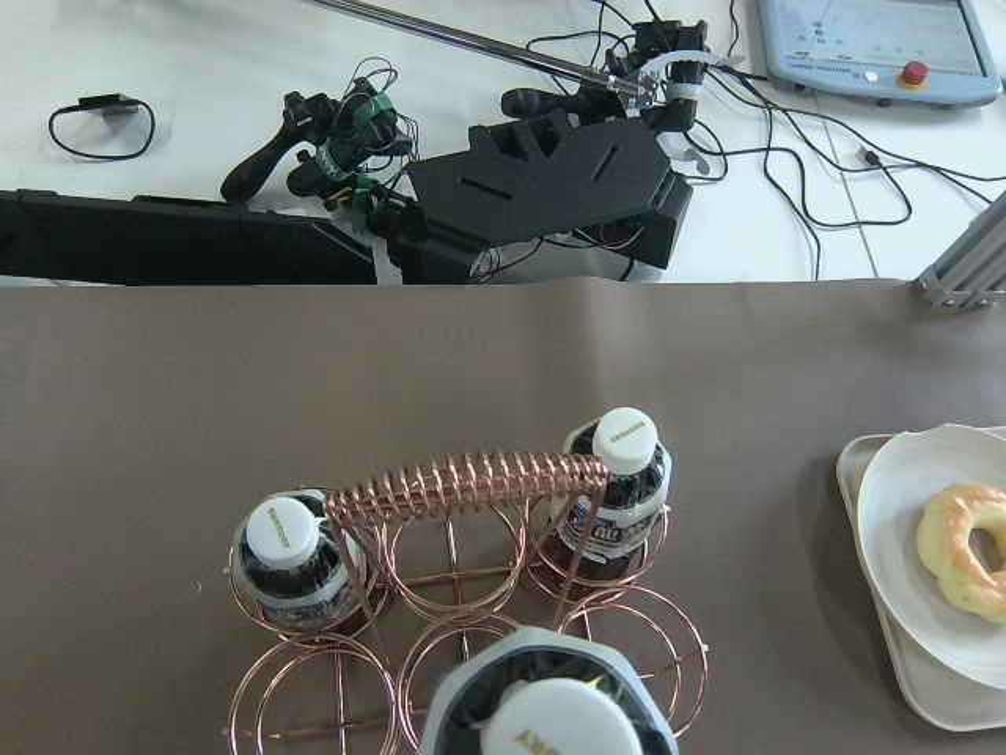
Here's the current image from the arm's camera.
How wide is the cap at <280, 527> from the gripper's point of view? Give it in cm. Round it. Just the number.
3
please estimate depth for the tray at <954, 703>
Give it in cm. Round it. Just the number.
51
